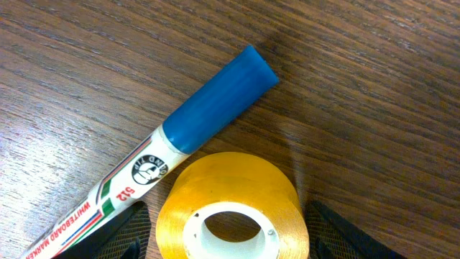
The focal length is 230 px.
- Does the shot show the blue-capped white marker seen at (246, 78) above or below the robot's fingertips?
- above
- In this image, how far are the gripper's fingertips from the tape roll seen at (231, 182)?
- 27mm
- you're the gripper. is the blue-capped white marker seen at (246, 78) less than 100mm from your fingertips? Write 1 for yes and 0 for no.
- 1
